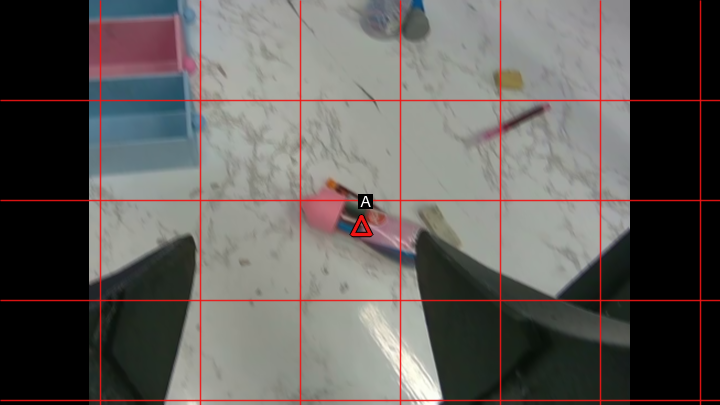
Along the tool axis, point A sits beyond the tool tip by 164 mm.
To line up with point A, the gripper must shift right.
